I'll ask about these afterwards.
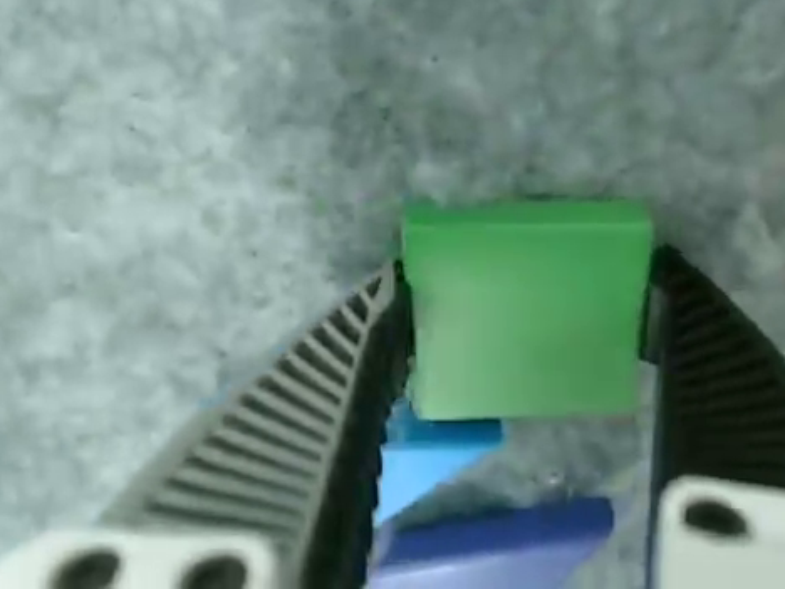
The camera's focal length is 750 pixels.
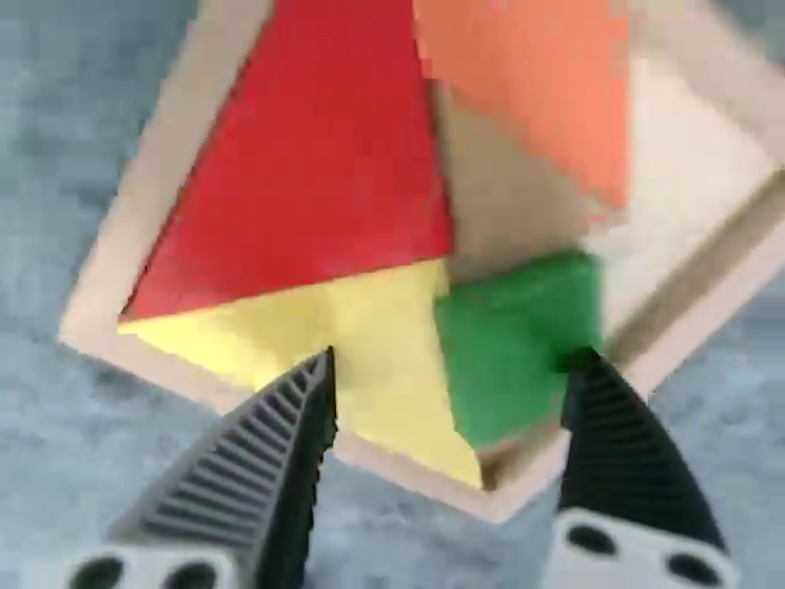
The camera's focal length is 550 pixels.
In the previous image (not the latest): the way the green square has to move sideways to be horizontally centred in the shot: left.
